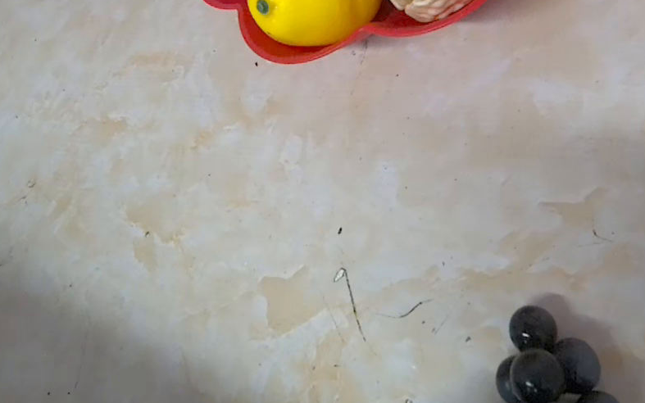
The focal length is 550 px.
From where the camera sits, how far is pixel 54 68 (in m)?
0.48

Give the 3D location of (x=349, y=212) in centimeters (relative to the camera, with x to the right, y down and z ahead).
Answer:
(1.5, 0.4, 29.1)

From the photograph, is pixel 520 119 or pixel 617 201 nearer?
pixel 617 201

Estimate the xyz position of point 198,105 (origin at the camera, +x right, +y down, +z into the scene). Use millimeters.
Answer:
(-81, -62, 378)

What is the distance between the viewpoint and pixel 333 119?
0.31 metres

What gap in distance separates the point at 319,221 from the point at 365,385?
0.08 metres

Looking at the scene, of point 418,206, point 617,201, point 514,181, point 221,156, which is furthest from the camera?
point 221,156

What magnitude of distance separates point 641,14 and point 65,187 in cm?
39.0

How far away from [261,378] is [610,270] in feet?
0.57

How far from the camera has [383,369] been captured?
25.9 cm

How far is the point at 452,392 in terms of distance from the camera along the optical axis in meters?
0.24

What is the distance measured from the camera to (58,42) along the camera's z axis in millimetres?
498

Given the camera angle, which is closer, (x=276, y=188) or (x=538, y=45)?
(x=538, y=45)

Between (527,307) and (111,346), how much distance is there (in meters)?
0.25

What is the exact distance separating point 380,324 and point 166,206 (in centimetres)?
16.8

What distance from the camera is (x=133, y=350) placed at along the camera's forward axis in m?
0.34

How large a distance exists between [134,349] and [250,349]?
0.08 meters

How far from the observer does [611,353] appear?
0.21 m

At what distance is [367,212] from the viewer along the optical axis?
0.28 meters

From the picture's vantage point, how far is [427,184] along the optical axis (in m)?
0.27

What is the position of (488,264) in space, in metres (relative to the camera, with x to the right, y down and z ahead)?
(0.075, 0.026, 0.245)

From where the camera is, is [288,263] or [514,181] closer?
[514,181]

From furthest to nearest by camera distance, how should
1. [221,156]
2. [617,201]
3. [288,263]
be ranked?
[221,156], [288,263], [617,201]
